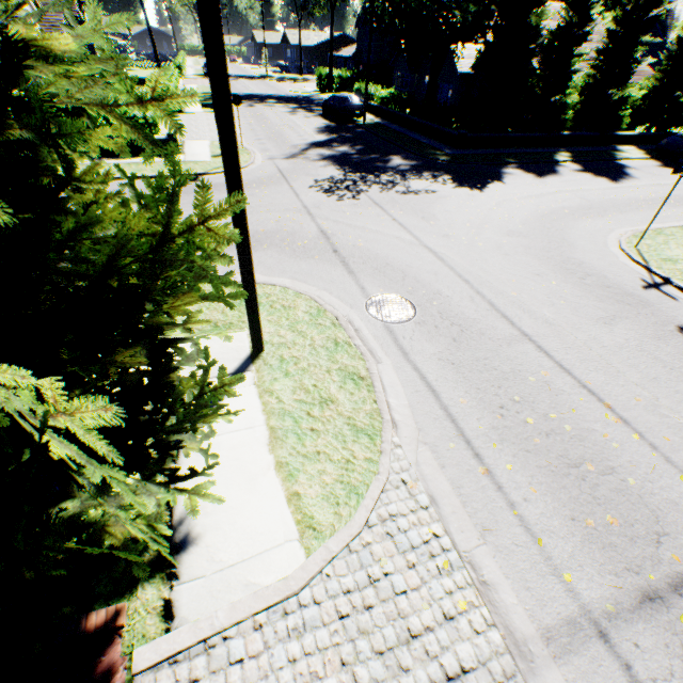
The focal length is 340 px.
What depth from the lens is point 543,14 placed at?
61.2ft

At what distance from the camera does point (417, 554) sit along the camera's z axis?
3.86 metres

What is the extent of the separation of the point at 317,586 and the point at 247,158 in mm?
17735

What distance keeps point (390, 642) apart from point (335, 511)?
51.4 inches

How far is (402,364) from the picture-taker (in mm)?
6277

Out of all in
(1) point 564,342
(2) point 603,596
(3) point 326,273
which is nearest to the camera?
(2) point 603,596

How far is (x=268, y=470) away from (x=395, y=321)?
406 centimetres

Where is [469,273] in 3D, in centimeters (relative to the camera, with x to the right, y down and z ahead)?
(335, -178, 897)

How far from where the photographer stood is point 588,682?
313 cm

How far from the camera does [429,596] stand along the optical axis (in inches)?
140

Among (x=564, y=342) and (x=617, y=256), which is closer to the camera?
(x=564, y=342)

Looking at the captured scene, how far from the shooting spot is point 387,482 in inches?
177

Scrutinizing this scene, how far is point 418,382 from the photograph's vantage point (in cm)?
591

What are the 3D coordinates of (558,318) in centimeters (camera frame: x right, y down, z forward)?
(485, -51, 763)

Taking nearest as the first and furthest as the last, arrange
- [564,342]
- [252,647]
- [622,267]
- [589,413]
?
[252,647]
[589,413]
[564,342]
[622,267]

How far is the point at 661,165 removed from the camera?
2031 centimetres

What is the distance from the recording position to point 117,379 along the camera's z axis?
2646 millimetres

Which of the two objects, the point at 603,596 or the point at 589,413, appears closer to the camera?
the point at 603,596

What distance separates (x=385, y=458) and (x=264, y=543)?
6.01 feet

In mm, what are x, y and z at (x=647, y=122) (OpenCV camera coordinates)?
(23754, -17038, 26531)

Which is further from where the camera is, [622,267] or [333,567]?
[622,267]

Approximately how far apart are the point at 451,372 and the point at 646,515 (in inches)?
122

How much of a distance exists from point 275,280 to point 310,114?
27.1 metres
